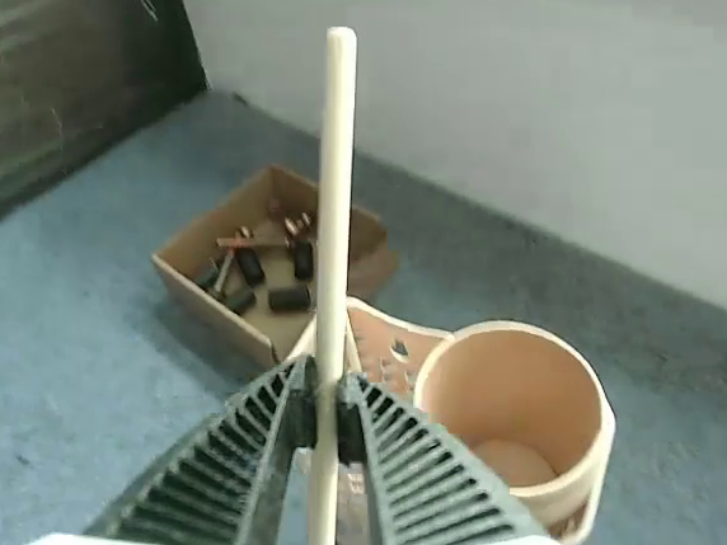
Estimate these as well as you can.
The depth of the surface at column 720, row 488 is 379 mm.
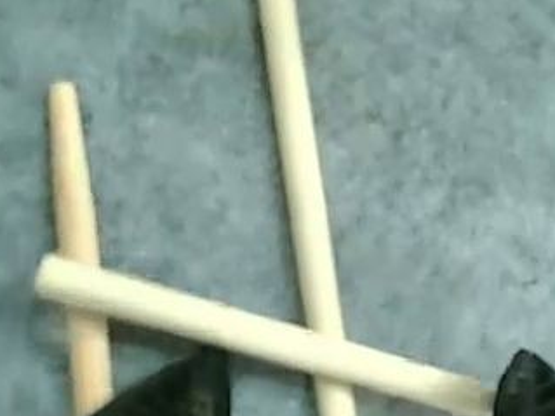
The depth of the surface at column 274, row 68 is 127 mm.
